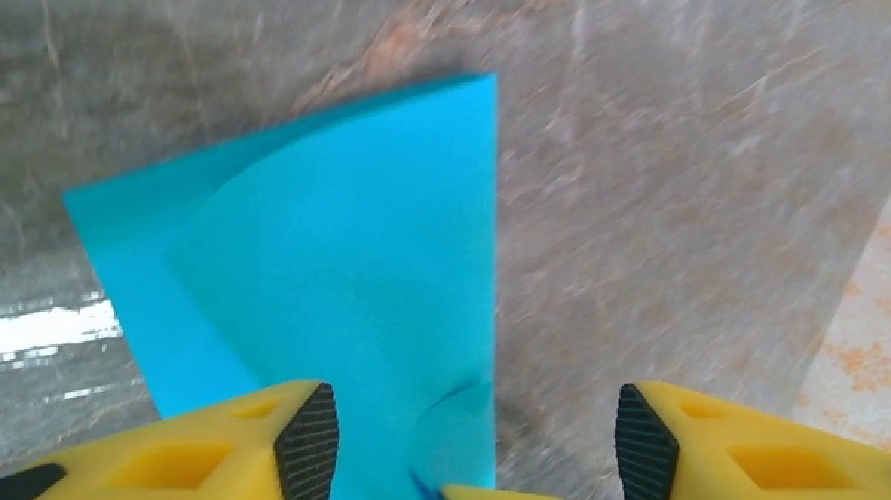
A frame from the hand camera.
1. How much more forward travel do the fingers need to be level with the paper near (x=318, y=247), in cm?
Estimated 4.5 centimetres.
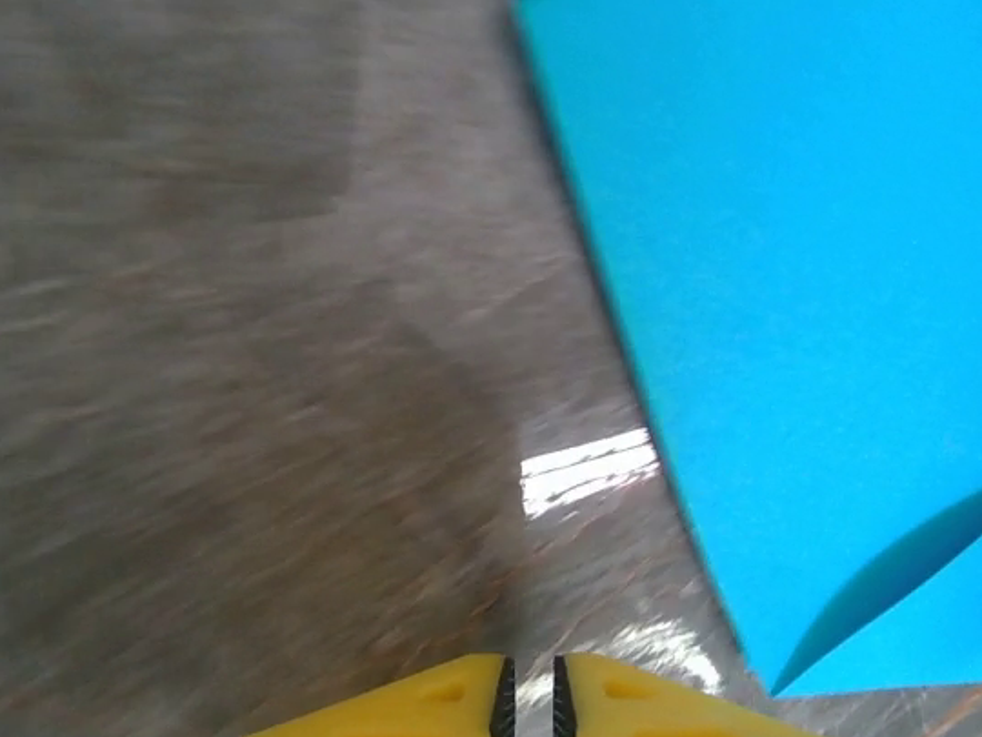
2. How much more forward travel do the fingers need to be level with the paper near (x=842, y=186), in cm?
Estimated 2.5 centimetres.
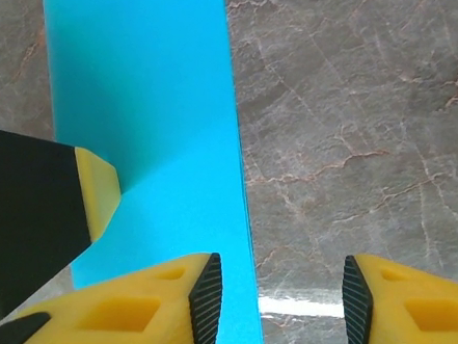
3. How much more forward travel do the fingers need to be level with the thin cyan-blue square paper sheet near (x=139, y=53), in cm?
Estimated 10.5 centimetres.
